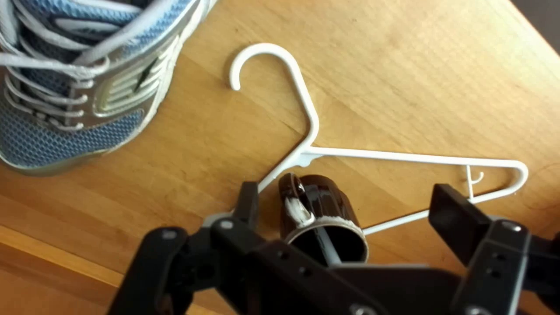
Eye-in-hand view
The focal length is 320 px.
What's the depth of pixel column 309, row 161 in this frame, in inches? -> ~12.6 inches
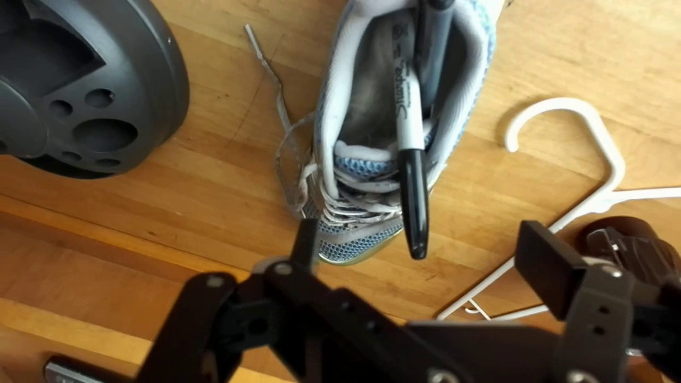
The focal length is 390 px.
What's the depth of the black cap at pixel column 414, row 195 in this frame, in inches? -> ~6.8 inches
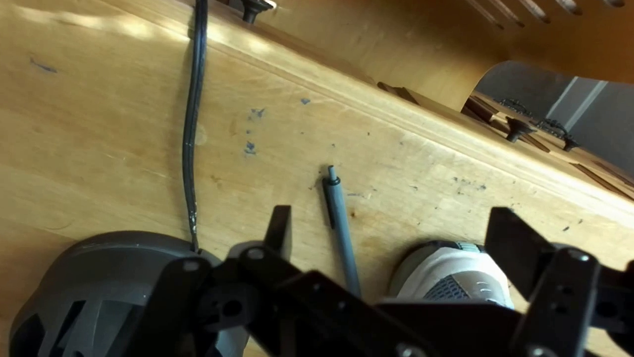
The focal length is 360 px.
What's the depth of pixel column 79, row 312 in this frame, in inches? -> ~9.1 inches
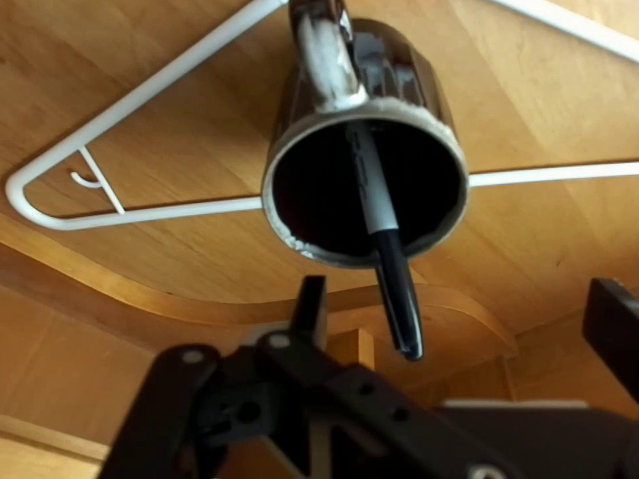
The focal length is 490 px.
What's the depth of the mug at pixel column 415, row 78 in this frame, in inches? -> ~6.6 inches
